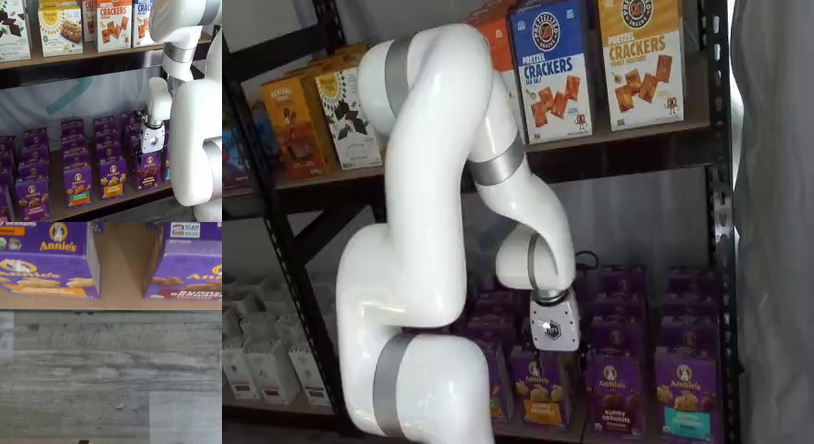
Check whether the spot at pixel (x=135, y=423) lies at a greater depth than the purple box at (x=201, y=282). True or false?
True.
Please report the distance between the lens and the spot at pixel (x=159, y=341).
Somewhere near 0.505 m.
Give me the range from the camera to the spot at pixel (x=84, y=346).
I'd say 0.507 m.
what's the real distance the purple box at (x=201, y=282) to the spot at pixel (x=149, y=369)
Around 0.221 m, point to point.
How far off is the spot at pixel (x=104, y=397) from the spot at pixel (x=84, y=346)?
Looks like 0.099 m.
What's the distance from my viewpoint to the spot at pixel (x=159, y=361)?
The depth is 0.502 m.
